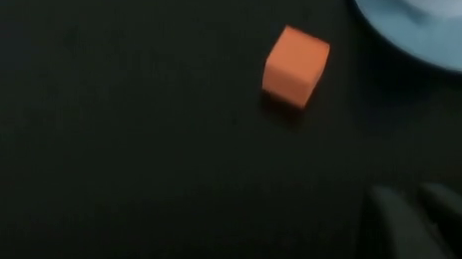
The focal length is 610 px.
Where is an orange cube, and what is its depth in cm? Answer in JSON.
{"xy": [295, 64], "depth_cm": 42.1}
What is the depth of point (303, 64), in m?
0.42
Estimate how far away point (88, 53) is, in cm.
46.7
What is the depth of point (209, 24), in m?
0.48
